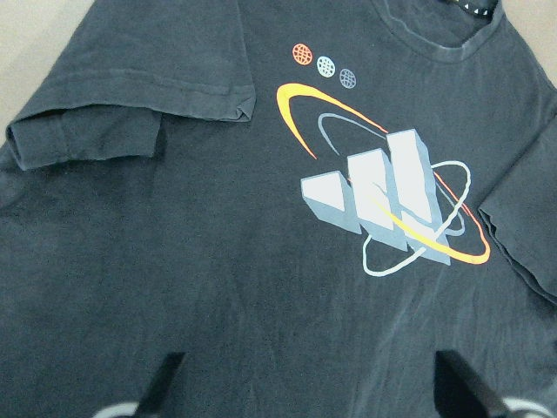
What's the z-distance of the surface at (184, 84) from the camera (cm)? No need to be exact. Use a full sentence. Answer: The surface at (184, 84) sits 25 cm from the camera.
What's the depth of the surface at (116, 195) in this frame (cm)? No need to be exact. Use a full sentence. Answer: Relative to the camera, the surface at (116, 195) sits at a depth of 24 cm.
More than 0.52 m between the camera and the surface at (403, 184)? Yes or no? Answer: no
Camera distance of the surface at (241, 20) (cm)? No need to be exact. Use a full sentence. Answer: From the lens, the surface at (241, 20) is about 30 cm away.
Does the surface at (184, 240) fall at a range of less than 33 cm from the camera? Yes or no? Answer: yes
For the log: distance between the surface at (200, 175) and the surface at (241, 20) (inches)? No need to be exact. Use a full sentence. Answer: The straight-line distance between the surface at (200, 175) and the surface at (241, 20) is 5 in.
